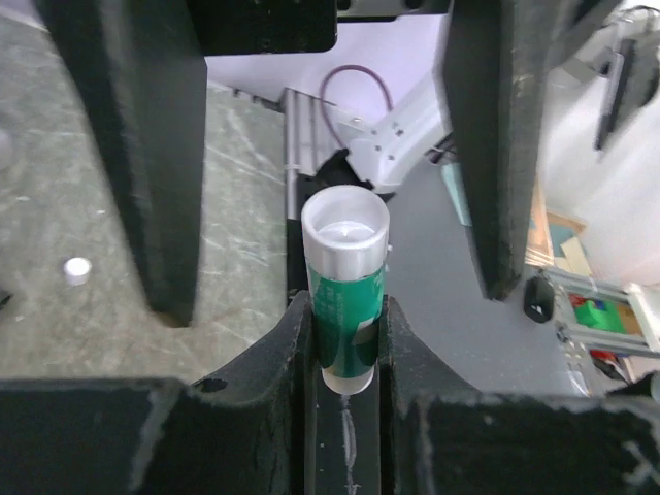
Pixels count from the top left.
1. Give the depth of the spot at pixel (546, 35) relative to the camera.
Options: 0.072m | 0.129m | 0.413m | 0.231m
0.072m
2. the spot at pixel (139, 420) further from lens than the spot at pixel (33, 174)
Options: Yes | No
No
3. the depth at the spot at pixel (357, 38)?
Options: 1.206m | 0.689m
0.689m
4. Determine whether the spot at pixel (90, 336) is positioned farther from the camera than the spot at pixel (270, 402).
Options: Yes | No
Yes
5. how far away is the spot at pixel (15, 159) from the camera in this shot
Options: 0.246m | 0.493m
0.493m
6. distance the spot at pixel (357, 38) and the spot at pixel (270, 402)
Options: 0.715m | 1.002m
0.715m
